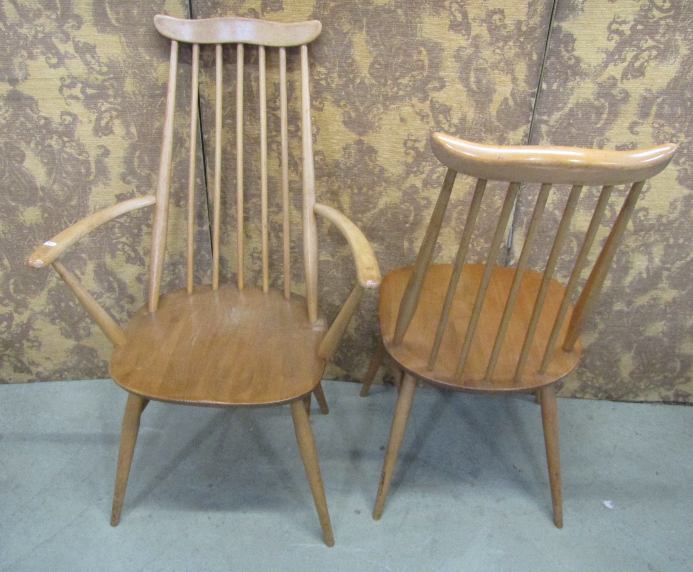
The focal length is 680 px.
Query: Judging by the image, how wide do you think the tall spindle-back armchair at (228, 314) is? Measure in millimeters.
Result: 702 millimeters wide.
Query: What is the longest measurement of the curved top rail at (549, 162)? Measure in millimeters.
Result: It comes to about 348 millimeters.
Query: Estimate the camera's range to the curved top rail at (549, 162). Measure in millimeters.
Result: Around 1011 millimeters.
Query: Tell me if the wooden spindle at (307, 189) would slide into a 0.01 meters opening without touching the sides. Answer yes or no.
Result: No.
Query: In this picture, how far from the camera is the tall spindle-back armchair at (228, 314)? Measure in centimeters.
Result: It's 145.4 centimeters away.
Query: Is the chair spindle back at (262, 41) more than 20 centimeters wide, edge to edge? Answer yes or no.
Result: Yes.
